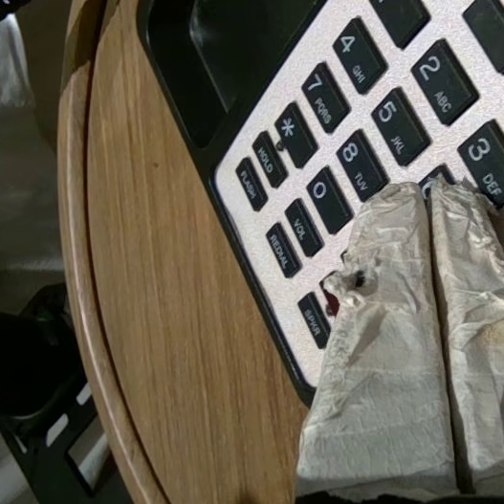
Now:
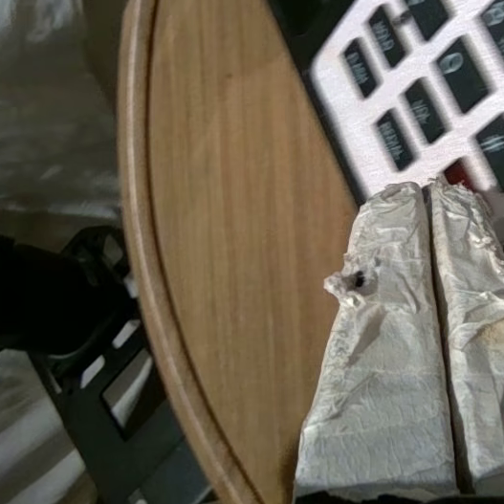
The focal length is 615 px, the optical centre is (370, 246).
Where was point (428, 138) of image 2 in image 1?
[306, 253]
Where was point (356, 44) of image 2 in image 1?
[245, 163]
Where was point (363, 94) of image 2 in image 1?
[255, 207]
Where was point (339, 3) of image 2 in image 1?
[230, 125]
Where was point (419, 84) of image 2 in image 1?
[295, 206]
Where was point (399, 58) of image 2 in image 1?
[278, 181]
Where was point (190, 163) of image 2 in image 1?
[127, 243]
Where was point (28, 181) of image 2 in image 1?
out of view
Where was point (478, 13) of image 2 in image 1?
[335, 151]
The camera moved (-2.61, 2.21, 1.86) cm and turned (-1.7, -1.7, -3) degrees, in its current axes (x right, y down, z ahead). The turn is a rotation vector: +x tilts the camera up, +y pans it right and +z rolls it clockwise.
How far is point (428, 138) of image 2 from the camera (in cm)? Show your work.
Same point in image 1: (306, 253)
Lens distortion: small
With the camera's turn undone = (306, 253) rotated by (1.7, 1.7, 3) degrees = (325, 232)
Disparity in x = 325 - 428 = -103 px
Pixels from centre = 325 - 370 = -45 px
Depth = (focal length × move right - pixels from centre × move ahead) / disparity = (615 × (-2.61) - (-45) × 1.86) / (-103) = (-1605.15 - (-83.7)) / (-103) = -1521.45 / (-103) = 14.8 cm
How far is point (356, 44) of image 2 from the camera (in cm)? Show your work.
Same point in image 1: (245, 163)
Lens distortion: small
With the camera's turn undone = (245, 163) rotated by (1.7, 1.7, 3) degrees = (268, 139)
Disparity in y = 139 - 44 = 95 px
Pixels from centre = 139 - 246 = -107 px
Depth = (focal length × move down - pixels from centre × move ahead) / disparity = (615 × 2.21 - (-107) × 1.86) / 95 = (1359.15 - (-199.02)) / 95 = 1558.17 / 95 = 16.4 cm
